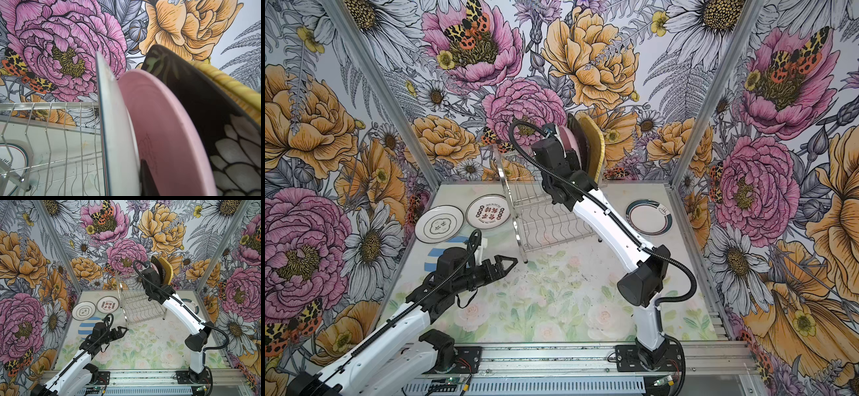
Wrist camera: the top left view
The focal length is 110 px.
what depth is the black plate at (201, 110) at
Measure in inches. 3.7 in
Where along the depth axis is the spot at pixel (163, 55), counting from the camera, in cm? 12.5 cm
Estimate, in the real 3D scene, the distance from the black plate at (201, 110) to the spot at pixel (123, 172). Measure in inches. 3.1 in
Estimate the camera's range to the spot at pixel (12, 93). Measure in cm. 41.7 cm
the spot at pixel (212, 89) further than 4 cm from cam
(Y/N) Y
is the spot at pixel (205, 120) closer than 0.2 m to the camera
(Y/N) Y
